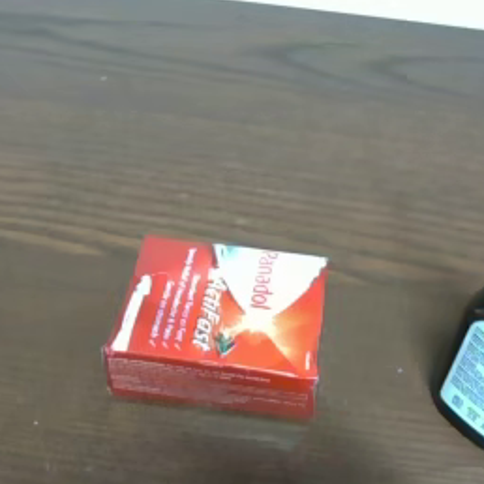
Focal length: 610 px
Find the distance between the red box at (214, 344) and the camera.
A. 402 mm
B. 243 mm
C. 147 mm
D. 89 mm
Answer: B. 243 mm
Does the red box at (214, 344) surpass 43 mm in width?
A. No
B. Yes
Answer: B. Yes
